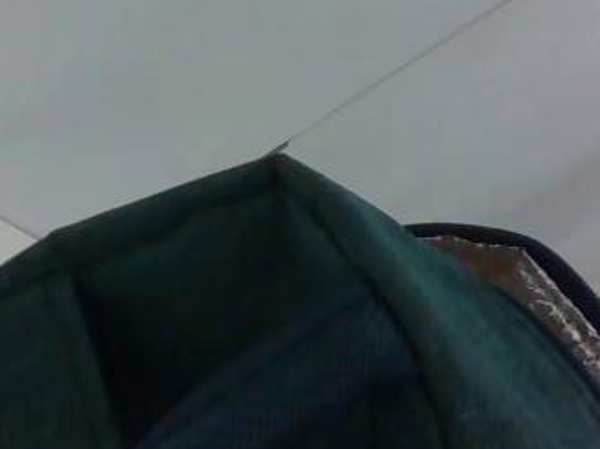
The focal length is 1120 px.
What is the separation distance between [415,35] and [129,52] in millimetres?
194

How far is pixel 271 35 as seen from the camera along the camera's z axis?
575 mm

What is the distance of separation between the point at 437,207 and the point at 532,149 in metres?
0.09

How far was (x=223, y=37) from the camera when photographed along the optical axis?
1.821 ft

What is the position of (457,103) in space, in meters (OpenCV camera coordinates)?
(0.105, -0.081, 0.761)

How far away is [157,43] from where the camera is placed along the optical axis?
532 mm

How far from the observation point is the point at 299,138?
69.1 cm

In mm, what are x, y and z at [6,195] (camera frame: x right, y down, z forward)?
(-155, -15, 582)

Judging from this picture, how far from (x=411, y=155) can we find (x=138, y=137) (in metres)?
0.26

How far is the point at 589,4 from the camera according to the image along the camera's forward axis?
72.8 cm

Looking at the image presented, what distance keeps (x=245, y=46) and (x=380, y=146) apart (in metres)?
0.21

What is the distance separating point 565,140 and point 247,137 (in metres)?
0.36

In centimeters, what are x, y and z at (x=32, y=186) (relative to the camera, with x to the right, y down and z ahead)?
(-14.3, -2.0, 58.8)

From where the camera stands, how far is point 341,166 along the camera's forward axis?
2.478ft

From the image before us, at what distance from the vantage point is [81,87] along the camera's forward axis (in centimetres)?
53.2

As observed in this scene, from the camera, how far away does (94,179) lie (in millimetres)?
612

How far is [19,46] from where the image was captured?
484 mm

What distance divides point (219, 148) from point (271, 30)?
0.10 meters
